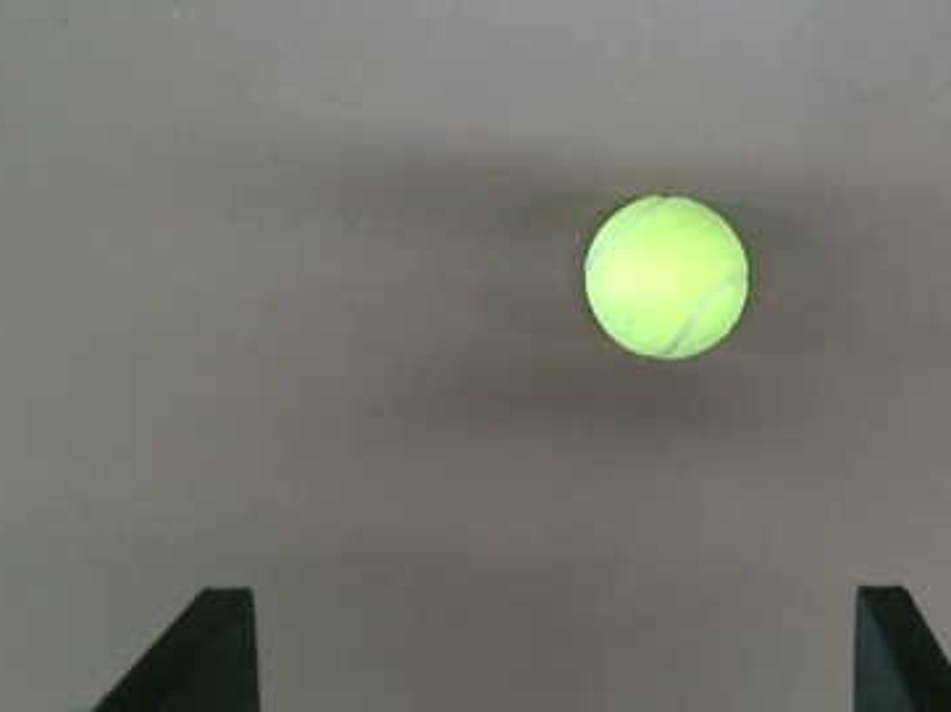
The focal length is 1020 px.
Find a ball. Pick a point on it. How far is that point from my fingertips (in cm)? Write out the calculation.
Where the fingertips would meet: at (559, 604), depth ≈ 16.4 cm
Ball: at (671, 279), depth ≈ 39.6 cm
Forward = object depth − fingertip depth = 39.6 − 16.4 = 23.2 cm
Right of the fingertips ≈ 2.9 cm
Down from the fingertips ≈ -3.9 cm
Straight-line distance = √(forward² + right² + down²) = √(23.2² + 2.9² + (-3.9)²) = 23.7 cm
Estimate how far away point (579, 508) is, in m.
0.471
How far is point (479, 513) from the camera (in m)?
0.471
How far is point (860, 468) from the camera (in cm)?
46.6
